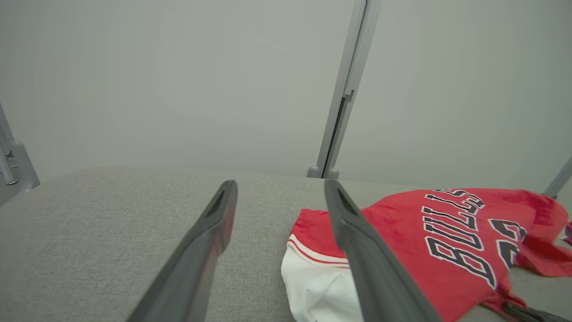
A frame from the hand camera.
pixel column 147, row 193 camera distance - 0.31m.
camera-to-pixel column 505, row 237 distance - 0.23m.
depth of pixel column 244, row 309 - 0.19m.
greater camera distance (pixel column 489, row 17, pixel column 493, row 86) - Pixel column 493, row 86.
